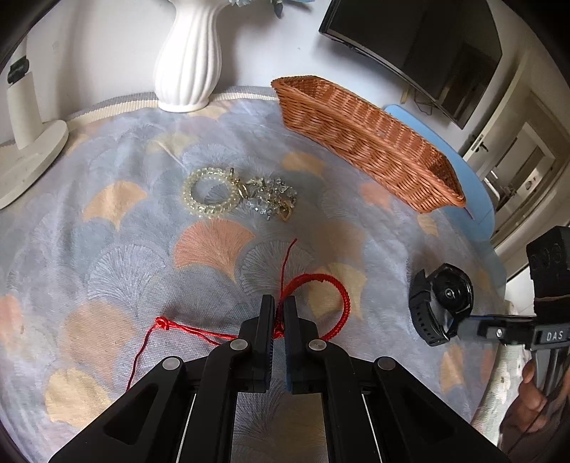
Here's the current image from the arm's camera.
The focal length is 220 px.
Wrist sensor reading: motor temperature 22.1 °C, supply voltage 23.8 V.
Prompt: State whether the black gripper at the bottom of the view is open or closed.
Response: Nearly closed, with a narrow gap.

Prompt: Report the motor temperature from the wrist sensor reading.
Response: 22.1 °C

Prompt: Range to the fan-patterned woven cloth at <106, 249>?
Response: Seen from the camera, the fan-patterned woven cloth at <106, 249> lies at a depth of 4.5 in.

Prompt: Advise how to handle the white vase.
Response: Grip it gently and keep it upright.

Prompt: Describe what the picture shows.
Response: A black gripper reaches over a fan-patterned cloth with a red cord, bracelets and a black object on it, with a brown woven basket and a white vase behind them and a robotic hand at the right.

